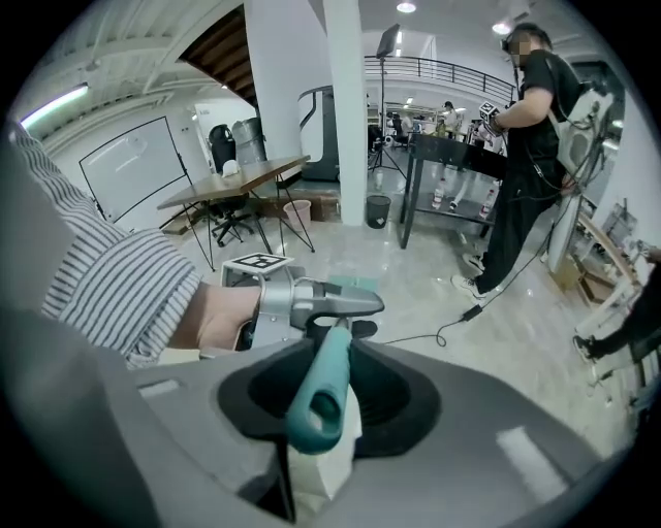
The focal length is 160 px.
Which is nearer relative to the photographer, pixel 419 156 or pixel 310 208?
pixel 419 156

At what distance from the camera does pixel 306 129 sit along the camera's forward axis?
141.2cm

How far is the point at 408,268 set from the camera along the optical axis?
110.1 cm

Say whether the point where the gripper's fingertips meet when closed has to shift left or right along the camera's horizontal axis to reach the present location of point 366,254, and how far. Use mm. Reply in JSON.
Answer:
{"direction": "right", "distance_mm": 287}

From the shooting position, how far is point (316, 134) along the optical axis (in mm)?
1405

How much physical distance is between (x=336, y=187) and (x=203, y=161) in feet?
12.329

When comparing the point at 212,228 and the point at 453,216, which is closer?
the point at 453,216

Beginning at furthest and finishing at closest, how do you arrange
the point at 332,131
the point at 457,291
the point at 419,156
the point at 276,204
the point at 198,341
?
the point at 276,204 > the point at 332,131 > the point at 457,291 > the point at 419,156 > the point at 198,341

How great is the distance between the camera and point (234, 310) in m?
0.125

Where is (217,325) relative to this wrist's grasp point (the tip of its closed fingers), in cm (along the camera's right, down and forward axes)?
(-9.4, 0.2, 0.8)

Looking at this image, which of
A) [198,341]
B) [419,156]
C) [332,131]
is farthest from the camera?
[332,131]

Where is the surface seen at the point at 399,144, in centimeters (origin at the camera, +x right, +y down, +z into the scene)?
(217.2, -379.8, 408.5)

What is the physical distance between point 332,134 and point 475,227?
70.78 inches

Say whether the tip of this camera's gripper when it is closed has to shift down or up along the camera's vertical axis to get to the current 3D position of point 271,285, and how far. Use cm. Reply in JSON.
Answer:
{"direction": "up", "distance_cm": 3.1}

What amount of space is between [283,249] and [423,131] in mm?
1422

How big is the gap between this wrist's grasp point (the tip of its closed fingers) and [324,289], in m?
0.072

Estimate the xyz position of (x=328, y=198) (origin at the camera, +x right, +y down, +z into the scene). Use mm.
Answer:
(-26, -629, 1461)

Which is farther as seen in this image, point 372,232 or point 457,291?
point 372,232

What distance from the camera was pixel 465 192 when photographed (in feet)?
3.044

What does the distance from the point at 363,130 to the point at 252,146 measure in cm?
223.6

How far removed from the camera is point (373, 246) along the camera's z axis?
1308 millimetres

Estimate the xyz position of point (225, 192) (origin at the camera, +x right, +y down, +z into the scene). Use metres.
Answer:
(-0.383, -0.255, 0.473)

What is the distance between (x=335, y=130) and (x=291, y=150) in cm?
57.2

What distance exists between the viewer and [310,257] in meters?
1.277

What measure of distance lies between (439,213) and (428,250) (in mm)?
337

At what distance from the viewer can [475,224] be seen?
128.2 cm

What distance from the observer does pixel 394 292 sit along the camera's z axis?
97.0 cm
